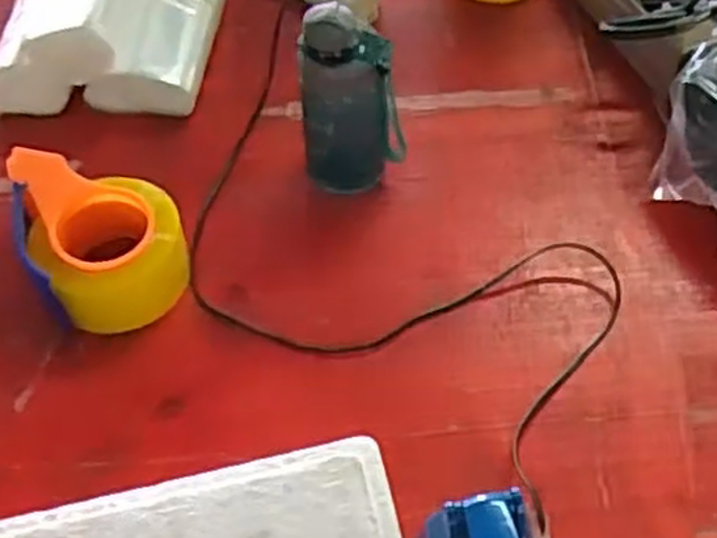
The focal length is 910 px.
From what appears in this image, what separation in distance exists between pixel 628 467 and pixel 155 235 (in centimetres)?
40.0

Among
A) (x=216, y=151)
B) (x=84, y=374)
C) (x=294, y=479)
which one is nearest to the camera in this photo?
(x=294, y=479)

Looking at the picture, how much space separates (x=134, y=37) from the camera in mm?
828

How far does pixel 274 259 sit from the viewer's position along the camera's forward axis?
770mm

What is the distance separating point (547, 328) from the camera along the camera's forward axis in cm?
72.4

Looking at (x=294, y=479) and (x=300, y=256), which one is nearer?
(x=294, y=479)

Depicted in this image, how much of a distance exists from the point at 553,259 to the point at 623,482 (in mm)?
199

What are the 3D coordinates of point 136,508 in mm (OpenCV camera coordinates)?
(-139, 151, 586)

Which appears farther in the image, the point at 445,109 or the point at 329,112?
the point at 445,109

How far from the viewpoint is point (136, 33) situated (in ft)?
2.729

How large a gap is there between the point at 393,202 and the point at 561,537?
0.323 meters

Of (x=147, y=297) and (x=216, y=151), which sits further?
(x=216, y=151)

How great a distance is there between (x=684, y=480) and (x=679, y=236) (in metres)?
0.211

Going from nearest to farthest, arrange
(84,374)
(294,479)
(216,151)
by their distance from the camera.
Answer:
1. (294,479)
2. (84,374)
3. (216,151)

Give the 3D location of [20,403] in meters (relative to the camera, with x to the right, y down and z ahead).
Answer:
(-0.250, 0.099, 0.694)

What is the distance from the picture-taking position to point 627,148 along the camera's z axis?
833 mm

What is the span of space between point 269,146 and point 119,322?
0.222 meters

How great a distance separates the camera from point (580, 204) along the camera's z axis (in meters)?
0.787

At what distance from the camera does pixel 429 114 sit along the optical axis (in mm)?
853

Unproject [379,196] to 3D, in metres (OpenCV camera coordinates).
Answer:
(0.019, -0.064, 0.810)

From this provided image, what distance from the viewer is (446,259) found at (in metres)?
0.770

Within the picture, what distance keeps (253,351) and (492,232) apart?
8.88 inches

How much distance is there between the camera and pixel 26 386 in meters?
0.700
